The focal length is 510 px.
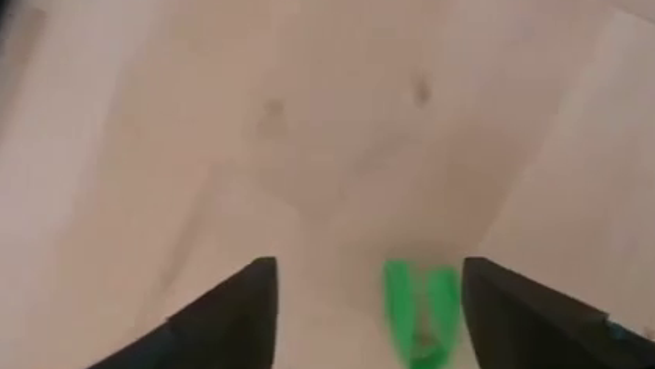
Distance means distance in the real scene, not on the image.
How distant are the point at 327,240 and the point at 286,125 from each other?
0.139ft

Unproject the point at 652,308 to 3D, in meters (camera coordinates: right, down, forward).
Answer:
(0.098, 0.037, 0.150)

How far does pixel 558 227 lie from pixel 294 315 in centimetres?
9.3

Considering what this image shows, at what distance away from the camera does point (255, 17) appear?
182mm

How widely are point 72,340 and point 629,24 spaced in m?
0.23

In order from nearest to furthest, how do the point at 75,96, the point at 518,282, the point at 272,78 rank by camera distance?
the point at 518,282
the point at 272,78
the point at 75,96

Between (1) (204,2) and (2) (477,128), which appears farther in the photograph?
(1) (204,2)

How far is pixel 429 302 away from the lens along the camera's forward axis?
0.542 ft

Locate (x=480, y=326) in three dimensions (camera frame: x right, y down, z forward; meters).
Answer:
(0.029, 0.027, 0.096)

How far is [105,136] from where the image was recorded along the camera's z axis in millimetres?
198

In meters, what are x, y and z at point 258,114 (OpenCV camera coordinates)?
(-0.025, -0.025, 0.182)

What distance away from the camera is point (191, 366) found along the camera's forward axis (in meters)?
0.06

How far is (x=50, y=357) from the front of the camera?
8.09 inches

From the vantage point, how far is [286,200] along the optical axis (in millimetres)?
179

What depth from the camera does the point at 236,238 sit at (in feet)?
0.60

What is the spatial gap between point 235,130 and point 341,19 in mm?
54

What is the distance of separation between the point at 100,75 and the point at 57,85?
0.02 m

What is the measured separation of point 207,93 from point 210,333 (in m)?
0.13

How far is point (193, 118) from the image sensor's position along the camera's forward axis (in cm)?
18.8

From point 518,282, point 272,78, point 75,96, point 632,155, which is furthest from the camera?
point 75,96

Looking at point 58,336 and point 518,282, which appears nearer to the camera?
point 518,282

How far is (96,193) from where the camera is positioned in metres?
0.20

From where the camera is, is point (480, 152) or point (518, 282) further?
point (480, 152)
